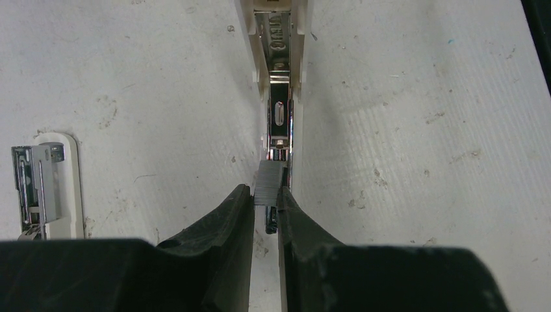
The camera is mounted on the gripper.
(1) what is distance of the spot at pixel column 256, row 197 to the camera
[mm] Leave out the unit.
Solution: 142
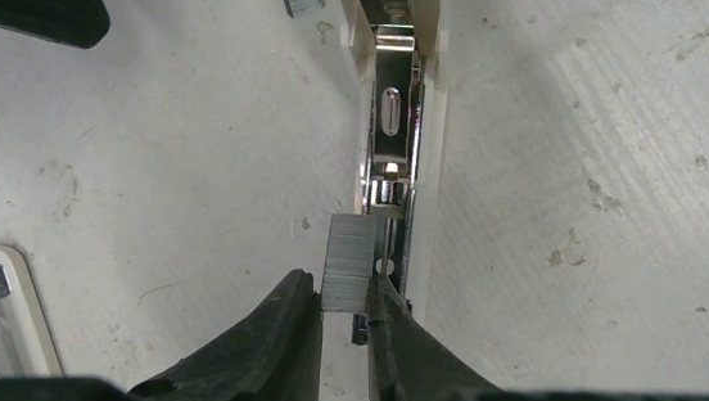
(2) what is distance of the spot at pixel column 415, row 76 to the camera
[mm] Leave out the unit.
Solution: 160
